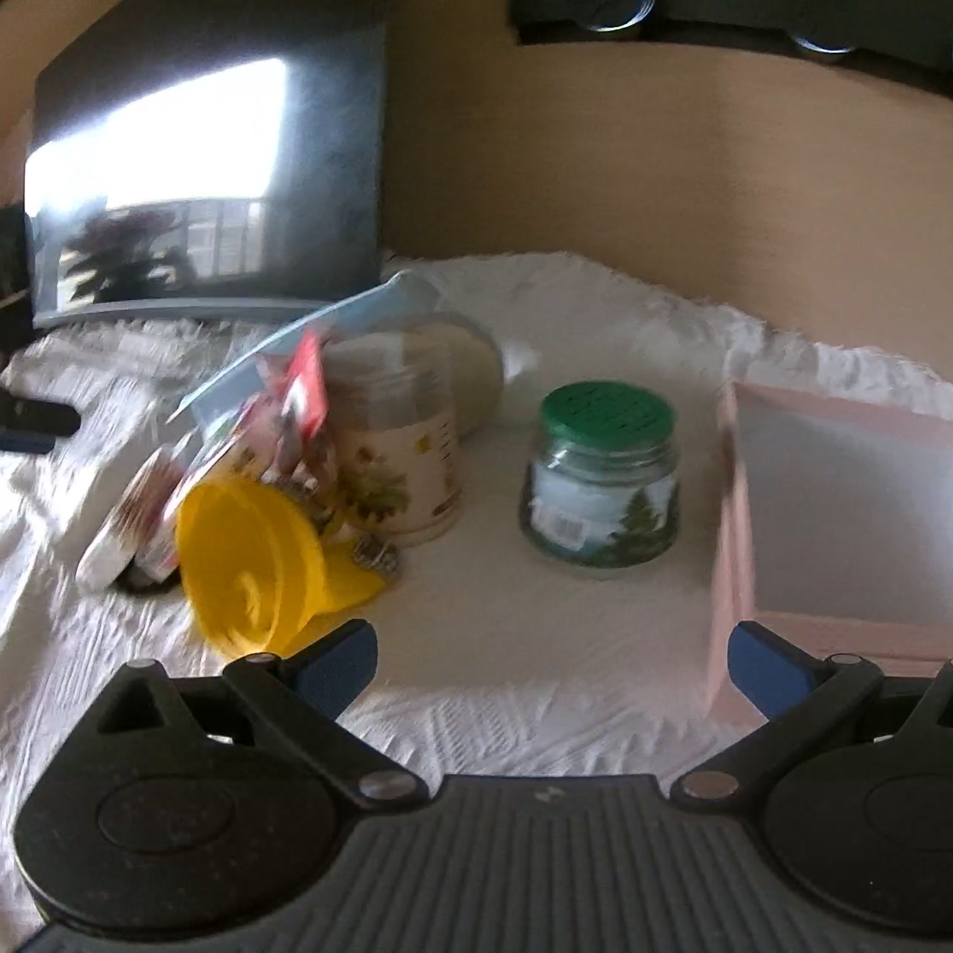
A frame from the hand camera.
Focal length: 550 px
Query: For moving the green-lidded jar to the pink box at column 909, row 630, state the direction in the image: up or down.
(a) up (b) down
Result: b
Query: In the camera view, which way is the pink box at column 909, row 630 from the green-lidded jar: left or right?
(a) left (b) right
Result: b
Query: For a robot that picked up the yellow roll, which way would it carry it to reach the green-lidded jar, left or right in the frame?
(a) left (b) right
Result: b
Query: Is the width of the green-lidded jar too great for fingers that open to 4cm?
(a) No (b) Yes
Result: b
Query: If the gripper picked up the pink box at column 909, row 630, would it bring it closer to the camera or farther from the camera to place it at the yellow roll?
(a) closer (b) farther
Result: b
